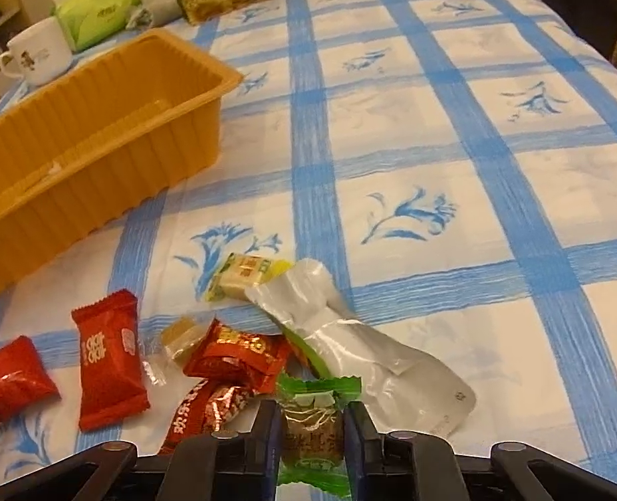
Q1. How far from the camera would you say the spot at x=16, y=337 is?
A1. 28.0 cm.

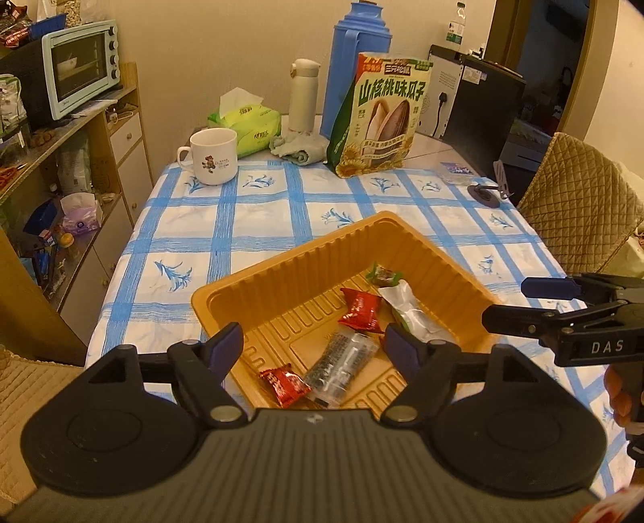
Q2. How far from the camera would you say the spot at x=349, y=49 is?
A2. 47.6 cm.

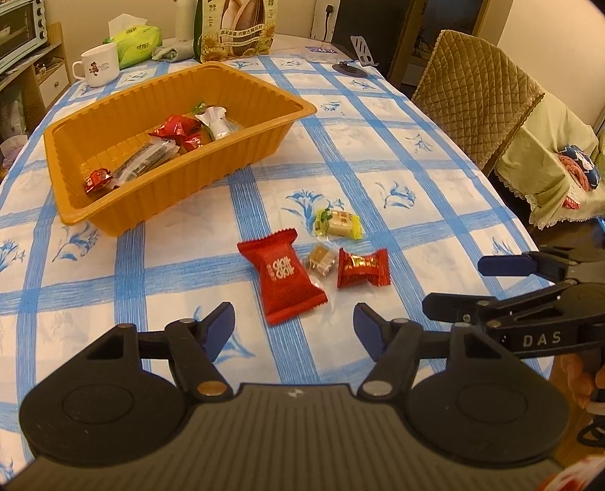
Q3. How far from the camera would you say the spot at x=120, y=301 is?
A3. 19.2 cm.

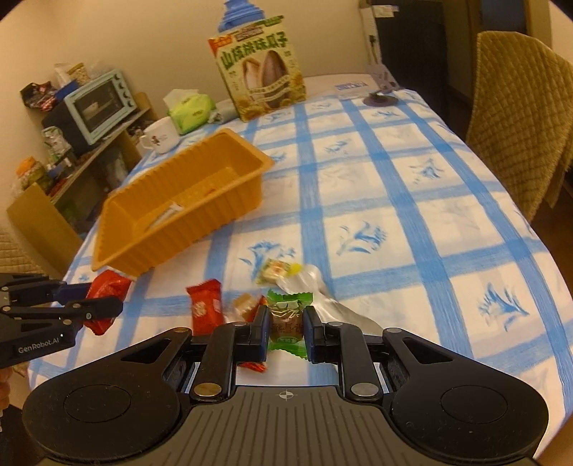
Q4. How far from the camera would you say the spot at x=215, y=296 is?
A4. 25.8 cm.

